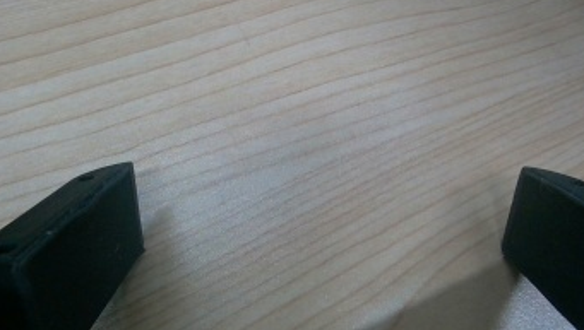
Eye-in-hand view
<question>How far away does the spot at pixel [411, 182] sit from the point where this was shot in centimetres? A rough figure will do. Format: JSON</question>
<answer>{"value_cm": 10}</answer>
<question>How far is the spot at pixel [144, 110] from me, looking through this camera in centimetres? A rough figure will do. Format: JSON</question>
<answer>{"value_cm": 11}</answer>
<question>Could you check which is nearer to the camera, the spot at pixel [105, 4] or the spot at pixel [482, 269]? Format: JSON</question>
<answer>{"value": "spot at pixel [482, 269]"}</answer>
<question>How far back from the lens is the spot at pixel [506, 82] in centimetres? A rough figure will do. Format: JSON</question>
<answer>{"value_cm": 12}</answer>
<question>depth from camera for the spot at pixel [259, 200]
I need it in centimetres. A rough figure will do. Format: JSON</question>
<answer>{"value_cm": 10}</answer>
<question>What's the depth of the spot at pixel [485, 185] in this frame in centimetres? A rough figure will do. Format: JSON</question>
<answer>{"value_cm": 10}</answer>
